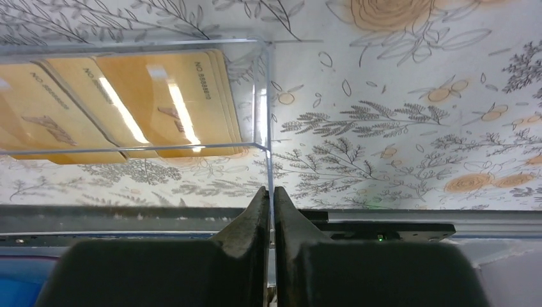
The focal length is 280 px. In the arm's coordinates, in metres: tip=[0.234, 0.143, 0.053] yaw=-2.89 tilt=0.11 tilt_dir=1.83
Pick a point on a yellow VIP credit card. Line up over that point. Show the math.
Yellow VIP credit card: at (164, 84)
Going straight down, the gripper lands at: (272, 118)
Gap right in the image ≈ -0.058 m
Gap up in the image ≈ 0.033 m
Image right, in the arm's axes = (cos(yaw), sin(yaw)) = (cos(-2.89), sin(-2.89)) = (-0.969, -0.249)
Image up, in the arm's axes = (-sin(yaw), cos(yaw)) = (0.249, -0.969)
Move = gap right × image right + gap up × image up = -0.058 × (-0.969, -0.249) + 0.033 × (0.249, -0.969) = (0.064, -0.018) m
New position = tip + move = (0.234, 0.143) + (0.064, -0.018) = (0.298, 0.125) m
Distance to move = √(0.064² + (-0.018)²) = 0.066 m
Lined up before moving (within 0.02 m)? 0.066 ≥ 0.02, so no
